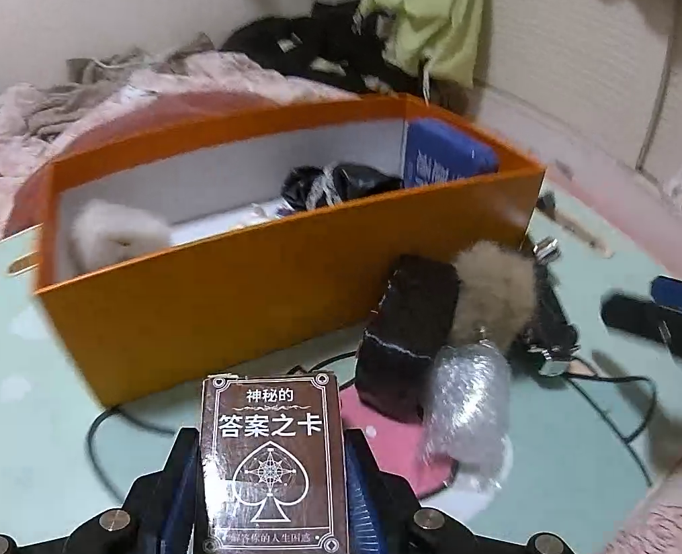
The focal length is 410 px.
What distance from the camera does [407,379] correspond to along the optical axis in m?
0.136

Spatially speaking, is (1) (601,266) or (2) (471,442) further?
(1) (601,266)

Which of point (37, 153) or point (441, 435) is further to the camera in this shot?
point (37, 153)

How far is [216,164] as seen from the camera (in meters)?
0.228

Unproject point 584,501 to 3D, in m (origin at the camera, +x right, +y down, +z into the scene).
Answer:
(0.104, 0.084, 0.128)

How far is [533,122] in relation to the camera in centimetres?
91.8

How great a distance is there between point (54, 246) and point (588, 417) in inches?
9.85

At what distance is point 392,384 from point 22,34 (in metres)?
1.345

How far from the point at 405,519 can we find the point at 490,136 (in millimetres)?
214

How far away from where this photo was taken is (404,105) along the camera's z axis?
278mm

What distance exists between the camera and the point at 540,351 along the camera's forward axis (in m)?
0.166

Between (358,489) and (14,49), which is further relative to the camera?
(14,49)

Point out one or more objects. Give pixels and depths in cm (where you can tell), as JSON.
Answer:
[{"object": "brown card box", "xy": [272, 470], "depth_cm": 9.6}, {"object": "blue packet", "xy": [443, 158], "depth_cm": 22.4}, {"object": "dark block", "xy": [404, 344], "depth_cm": 13.4}, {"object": "tan fur ball", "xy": [494, 297], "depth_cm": 15.0}, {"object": "counter", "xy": [1, 424], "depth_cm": 12.8}, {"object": "black cable", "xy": [91, 440]}]

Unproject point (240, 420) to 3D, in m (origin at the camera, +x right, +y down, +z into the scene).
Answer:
(-0.026, 0.038, 0.103)

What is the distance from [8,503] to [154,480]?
9.7 centimetres

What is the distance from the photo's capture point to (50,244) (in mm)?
140

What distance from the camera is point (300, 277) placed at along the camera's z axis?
0.505 feet

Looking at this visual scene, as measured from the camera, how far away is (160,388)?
153 millimetres
